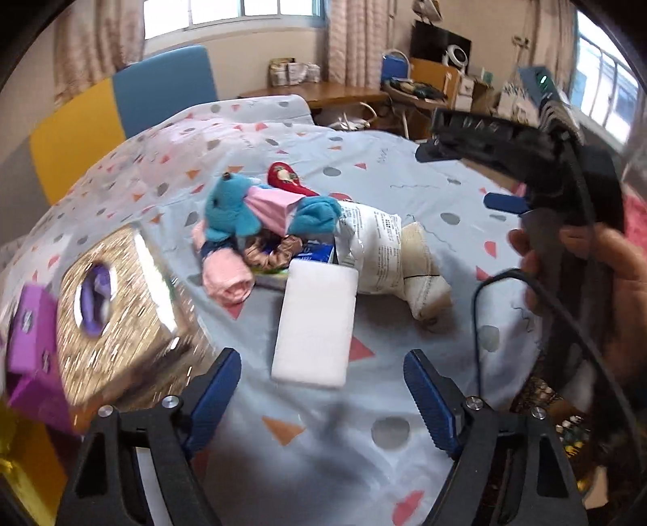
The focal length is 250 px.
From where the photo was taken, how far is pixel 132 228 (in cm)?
17.9

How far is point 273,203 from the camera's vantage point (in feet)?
0.750

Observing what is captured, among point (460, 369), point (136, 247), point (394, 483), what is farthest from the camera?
point (460, 369)

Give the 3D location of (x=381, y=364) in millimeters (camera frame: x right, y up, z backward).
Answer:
(53, -71, -205)

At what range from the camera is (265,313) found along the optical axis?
0.240 m

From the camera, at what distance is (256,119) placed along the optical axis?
614mm

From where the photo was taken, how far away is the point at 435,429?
0.235ft

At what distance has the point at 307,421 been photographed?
175mm

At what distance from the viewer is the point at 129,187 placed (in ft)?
1.433

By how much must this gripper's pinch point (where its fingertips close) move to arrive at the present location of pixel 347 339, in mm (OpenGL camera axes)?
(22, -11, -65)

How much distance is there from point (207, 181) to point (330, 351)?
0.355 m

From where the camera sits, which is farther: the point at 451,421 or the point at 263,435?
the point at 263,435

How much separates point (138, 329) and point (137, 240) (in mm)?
97

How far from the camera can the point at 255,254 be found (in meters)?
0.238

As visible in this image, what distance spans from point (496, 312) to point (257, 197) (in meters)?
0.288

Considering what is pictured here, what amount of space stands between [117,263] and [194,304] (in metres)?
0.105

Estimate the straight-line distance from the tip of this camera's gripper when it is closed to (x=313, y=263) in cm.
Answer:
9.2

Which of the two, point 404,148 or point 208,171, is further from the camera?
point 404,148

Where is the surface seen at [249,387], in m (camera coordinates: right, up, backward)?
(-0.061, -0.089, -0.193)

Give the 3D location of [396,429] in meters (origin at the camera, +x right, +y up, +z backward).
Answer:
(0.061, -0.117, -0.168)

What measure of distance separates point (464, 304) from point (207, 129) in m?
0.610

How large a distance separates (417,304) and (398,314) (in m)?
0.024

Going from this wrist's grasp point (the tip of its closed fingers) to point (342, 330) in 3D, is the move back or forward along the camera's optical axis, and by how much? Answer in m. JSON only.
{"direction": "forward", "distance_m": 0.065}

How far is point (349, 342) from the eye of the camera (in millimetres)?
196

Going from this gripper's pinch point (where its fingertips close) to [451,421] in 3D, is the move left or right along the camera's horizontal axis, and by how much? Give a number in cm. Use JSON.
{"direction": "right", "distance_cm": 4.2}

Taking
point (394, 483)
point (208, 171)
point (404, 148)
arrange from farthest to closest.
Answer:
point (404, 148), point (208, 171), point (394, 483)

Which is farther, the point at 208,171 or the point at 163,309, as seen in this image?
the point at 208,171
